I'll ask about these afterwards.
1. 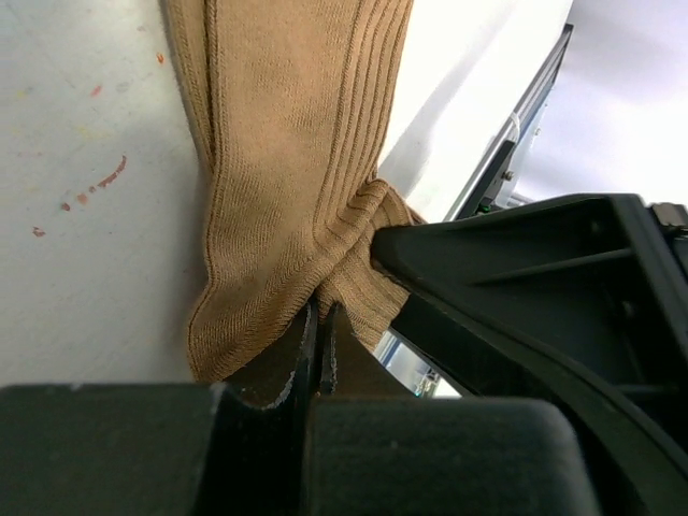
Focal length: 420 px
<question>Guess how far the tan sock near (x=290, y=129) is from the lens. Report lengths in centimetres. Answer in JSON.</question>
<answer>{"result_cm": 10.4}</answer>
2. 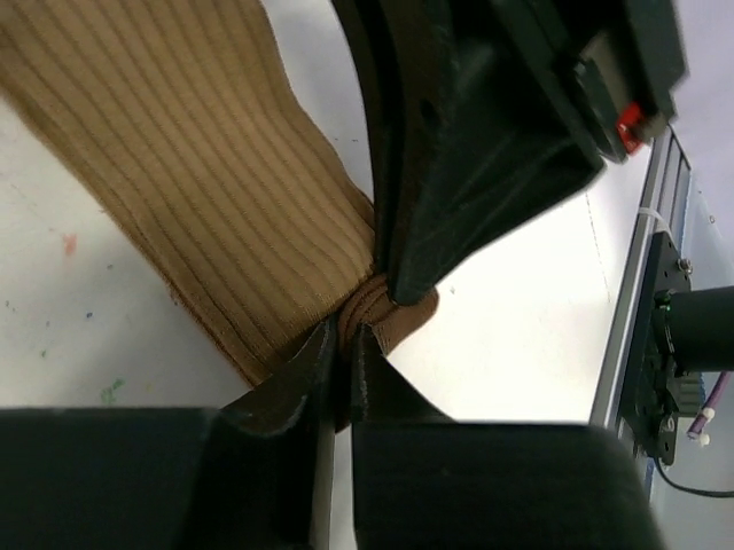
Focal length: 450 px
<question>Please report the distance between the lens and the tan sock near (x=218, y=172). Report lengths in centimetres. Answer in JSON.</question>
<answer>{"result_cm": 13.9}</answer>
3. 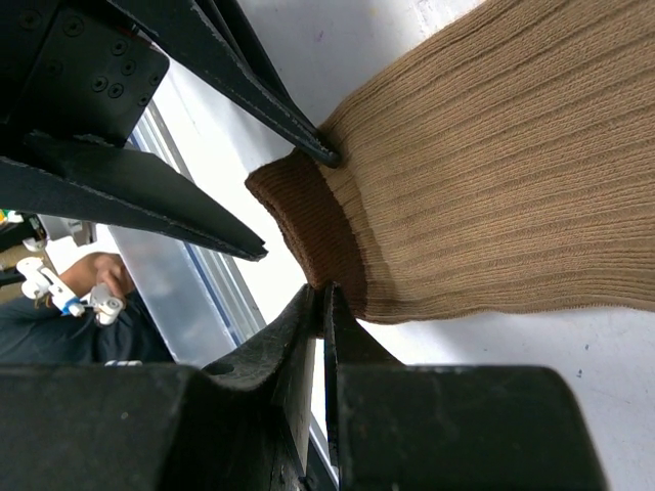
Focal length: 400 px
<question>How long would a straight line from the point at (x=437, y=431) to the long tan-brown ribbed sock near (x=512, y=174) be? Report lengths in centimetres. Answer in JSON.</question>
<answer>{"result_cm": 8.7}</answer>
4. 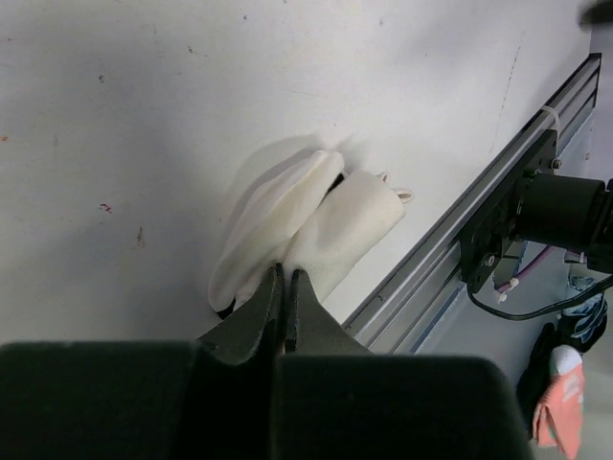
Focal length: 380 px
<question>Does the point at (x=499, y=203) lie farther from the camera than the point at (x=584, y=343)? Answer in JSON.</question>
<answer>{"result": false}</answer>
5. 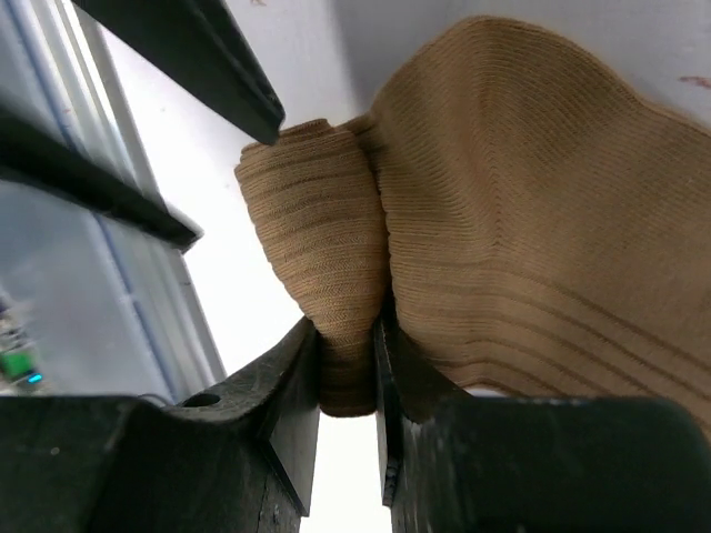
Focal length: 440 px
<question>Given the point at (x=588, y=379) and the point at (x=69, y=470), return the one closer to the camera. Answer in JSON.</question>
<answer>{"result": "point at (x=69, y=470)"}</answer>
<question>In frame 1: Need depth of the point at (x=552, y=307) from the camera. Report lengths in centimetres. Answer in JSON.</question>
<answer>{"result_cm": 12.8}</answer>
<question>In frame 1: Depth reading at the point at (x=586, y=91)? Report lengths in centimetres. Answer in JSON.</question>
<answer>{"result_cm": 52.9}</answer>
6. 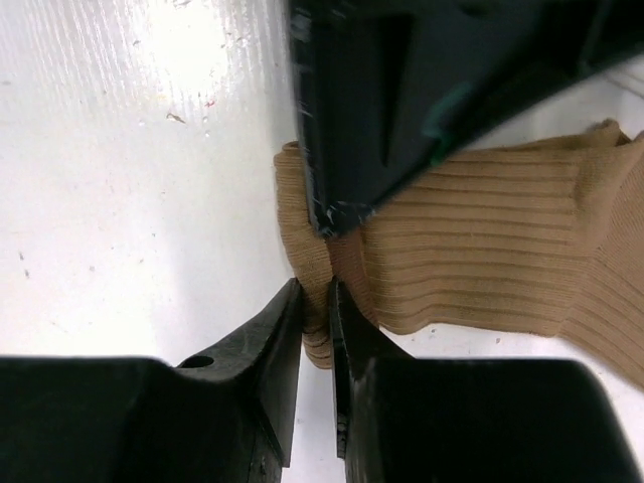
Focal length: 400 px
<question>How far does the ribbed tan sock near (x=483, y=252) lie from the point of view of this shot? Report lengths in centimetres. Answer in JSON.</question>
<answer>{"result_cm": 16.2}</answer>
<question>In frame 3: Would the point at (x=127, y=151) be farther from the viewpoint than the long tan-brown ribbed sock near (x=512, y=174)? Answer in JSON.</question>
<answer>{"result": true}</answer>
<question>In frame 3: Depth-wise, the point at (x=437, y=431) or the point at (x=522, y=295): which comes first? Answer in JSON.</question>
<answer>{"result": "point at (x=437, y=431)"}</answer>
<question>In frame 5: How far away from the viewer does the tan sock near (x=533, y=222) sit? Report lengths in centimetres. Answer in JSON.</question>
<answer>{"result_cm": 10.4}</answer>
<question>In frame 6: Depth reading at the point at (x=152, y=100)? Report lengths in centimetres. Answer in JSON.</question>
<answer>{"result_cm": 15.0}</answer>
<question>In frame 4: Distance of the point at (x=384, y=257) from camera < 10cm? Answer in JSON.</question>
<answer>{"result": false}</answer>
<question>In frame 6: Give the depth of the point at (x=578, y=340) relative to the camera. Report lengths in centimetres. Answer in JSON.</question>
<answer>{"result_cm": 17.1}</answer>
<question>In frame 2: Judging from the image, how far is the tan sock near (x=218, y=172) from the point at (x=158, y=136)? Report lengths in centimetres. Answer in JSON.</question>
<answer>{"result_cm": 1.9}</answer>
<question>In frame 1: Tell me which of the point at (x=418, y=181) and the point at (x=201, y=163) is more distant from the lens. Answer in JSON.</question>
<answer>{"result": "point at (x=418, y=181)"}</answer>
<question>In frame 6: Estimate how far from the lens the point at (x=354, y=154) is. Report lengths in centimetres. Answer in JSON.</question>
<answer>{"result_cm": 11.0}</answer>
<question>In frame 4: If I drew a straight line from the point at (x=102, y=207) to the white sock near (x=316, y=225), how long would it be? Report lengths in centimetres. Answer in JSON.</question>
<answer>{"result_cm": 7.6}</answer>
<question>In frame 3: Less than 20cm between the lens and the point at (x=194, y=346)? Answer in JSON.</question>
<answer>{"result": false}</answer>
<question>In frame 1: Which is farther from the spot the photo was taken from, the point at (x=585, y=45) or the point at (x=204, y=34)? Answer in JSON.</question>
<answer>{"result": "point at (x=585, y=45)"}</answer>
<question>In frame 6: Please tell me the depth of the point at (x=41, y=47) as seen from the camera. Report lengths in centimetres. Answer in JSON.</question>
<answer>{"result_cm": 14.3}</answer>
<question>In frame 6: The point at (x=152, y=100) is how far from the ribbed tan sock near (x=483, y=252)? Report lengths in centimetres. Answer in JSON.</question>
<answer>{"result_cm": 14.4}</answer>
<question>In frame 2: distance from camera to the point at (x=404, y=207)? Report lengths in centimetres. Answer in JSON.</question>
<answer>{"result_cm": 13.3}</answer>
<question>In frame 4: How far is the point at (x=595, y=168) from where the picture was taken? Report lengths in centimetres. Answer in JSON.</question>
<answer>{"result_cm": 55.7}</answer>
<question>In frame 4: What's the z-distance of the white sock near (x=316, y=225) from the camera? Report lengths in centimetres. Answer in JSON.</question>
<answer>{"result_cm": 15.1}</answer>
